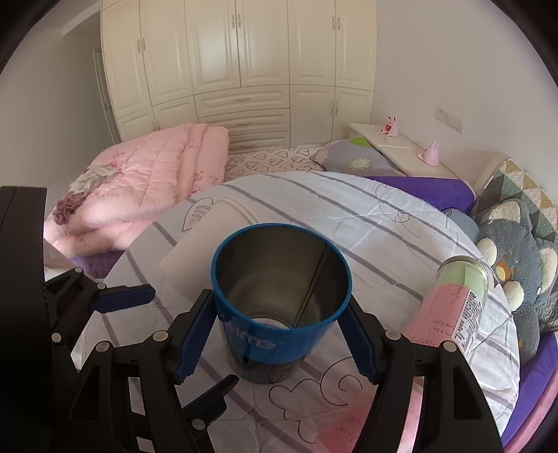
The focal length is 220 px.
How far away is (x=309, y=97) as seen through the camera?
1.513 m

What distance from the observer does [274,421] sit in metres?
0.120

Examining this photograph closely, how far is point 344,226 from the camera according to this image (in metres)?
0.262

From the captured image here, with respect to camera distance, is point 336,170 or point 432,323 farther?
point 336,170

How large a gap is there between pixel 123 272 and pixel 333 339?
248 millimetres

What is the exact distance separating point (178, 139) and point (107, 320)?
1.123 m

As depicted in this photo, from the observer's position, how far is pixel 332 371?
14.6 centimetres

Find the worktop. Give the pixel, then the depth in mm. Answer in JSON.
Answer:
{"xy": [401, 244], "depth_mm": 237}

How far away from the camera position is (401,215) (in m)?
0.275

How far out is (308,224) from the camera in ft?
0.872

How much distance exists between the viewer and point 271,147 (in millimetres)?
1818

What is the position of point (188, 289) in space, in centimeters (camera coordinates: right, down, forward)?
(-7.2, 4.2, 16.6)

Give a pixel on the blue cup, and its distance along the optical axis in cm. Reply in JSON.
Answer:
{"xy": [279, 300], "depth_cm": 14.0}

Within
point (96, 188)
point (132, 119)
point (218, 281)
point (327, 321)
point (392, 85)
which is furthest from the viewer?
point (132, 119)

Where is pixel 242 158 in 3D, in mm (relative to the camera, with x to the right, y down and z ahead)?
(-220, -547, 1377)

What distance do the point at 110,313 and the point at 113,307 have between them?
0.303 feet

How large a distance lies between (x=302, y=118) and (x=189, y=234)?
1.825m

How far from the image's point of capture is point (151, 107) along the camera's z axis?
1368 millimetres

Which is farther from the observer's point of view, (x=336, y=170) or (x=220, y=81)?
(x=220, y=81)
